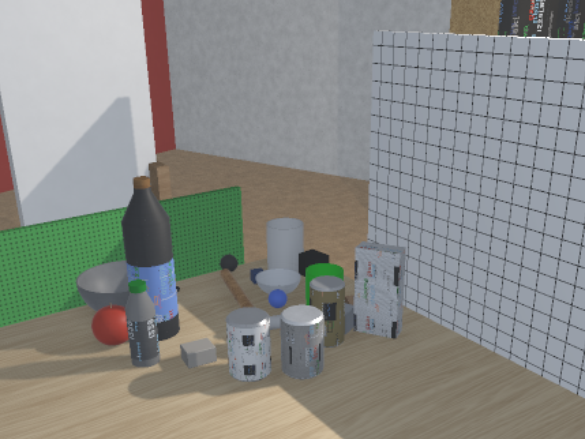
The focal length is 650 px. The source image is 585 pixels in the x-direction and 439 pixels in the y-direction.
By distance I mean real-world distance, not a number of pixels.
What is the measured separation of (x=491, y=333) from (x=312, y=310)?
23.66 inches

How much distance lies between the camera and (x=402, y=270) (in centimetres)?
121.6

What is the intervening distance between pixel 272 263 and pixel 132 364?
1.580 feet

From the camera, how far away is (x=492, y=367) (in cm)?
113.5

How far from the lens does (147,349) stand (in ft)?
3.753

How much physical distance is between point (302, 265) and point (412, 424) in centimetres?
60.4

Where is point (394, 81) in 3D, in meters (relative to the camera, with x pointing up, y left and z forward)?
(0.338, -0.251, 1.638)

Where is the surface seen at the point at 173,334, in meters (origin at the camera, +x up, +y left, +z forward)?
(-0.225, 0.231, 1.261)

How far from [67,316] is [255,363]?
0.485 meters

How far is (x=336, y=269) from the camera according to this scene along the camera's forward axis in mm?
1349

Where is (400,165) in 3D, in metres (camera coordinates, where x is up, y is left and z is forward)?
(0.135, -0.273, 1.677)

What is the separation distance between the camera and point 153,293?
1.212 m

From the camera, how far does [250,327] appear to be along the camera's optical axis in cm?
106.6

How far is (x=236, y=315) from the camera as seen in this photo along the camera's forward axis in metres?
1.100

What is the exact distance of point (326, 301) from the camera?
1.175m

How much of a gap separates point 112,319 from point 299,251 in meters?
0.502

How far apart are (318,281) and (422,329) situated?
0.789 ft

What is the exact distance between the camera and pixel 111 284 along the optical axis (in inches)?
56.21
